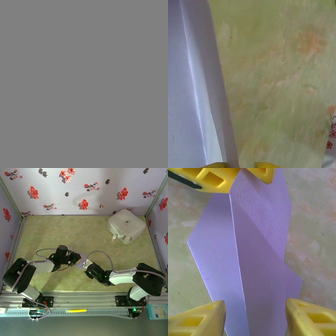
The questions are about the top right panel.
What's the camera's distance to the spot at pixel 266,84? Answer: I'd estimate 0.260 m.
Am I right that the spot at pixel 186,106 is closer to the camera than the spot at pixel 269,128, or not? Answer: yes
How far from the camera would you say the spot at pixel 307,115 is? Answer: It's about 0.427 m away.
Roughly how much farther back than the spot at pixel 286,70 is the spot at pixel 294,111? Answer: The spot at pixel 294,111 is 0.062 m farther back.
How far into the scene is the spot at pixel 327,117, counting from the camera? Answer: Its depth is about 0.577 m.
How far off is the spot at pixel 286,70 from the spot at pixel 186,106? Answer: Just about 0.163 m.
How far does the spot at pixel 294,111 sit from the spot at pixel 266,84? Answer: About 0.118 m, straight-line.
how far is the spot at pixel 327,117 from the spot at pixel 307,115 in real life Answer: About 0.169 m, straight-line.
